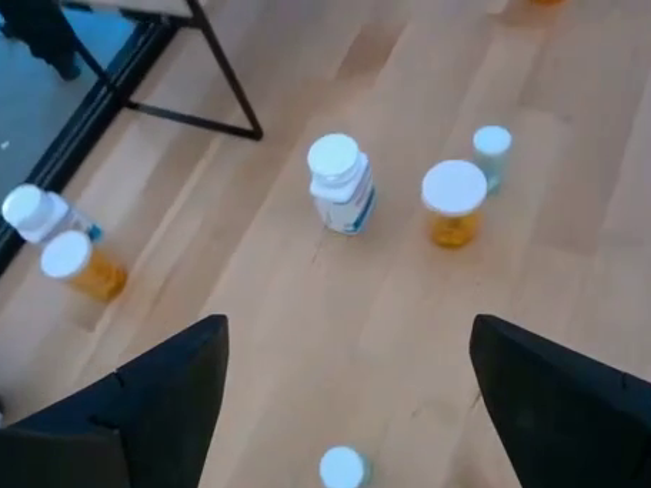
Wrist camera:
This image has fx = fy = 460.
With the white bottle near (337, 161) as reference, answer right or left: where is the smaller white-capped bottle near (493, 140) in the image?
right
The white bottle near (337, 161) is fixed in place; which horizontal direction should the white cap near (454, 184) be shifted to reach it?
left
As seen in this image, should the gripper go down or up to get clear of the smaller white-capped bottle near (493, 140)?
down
